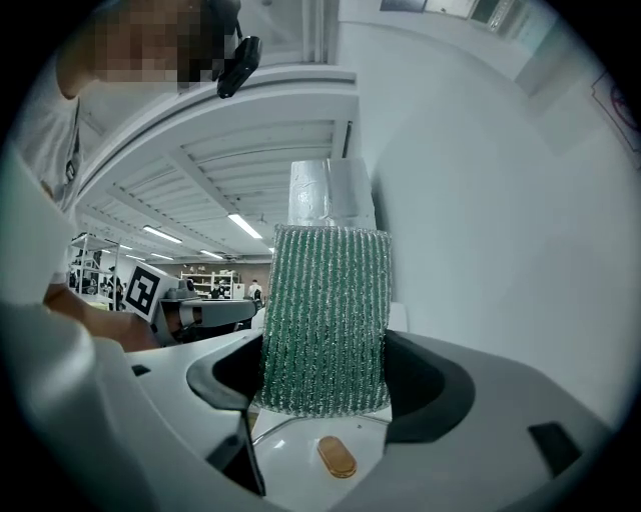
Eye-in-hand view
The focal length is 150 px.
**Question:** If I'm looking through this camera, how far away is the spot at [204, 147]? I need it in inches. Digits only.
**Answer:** 49.8

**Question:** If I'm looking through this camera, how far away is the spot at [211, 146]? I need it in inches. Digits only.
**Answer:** 50.5

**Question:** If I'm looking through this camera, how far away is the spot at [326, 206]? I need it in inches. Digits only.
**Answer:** 23.8

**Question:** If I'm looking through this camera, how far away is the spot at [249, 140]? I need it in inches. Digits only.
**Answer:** 52.7

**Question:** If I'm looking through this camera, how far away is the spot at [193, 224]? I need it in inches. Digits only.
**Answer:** 114.5

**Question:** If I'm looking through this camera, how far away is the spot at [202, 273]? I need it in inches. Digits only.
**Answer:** 203.1

